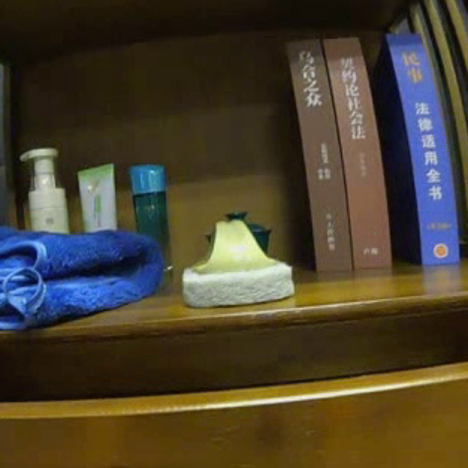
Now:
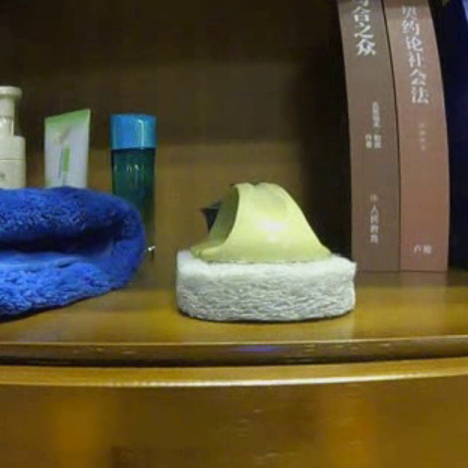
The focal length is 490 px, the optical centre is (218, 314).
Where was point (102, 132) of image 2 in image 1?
[123, 180]
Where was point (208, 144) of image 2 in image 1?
[207, 180]
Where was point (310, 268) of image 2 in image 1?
[258, 272]
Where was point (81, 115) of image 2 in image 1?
[106, 168]
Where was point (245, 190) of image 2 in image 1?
[220, 226]
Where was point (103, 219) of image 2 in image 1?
[134, 251]
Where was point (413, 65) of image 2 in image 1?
[351, 108]
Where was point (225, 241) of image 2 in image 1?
[208, 261]
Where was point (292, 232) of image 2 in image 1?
[249, 253]
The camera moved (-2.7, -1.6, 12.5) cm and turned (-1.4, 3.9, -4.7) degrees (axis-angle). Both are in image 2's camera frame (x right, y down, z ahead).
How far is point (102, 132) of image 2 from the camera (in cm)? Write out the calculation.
Same point in image 1: (123, 180)
Lens distortion: too large to triangulate
Estimated depth: about 45.2 cm
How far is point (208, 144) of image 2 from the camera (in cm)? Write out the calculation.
Same point in image 1: (207, 180)
Lens distortion: too large to triangulate
Estimated depth: about 45.9 cm
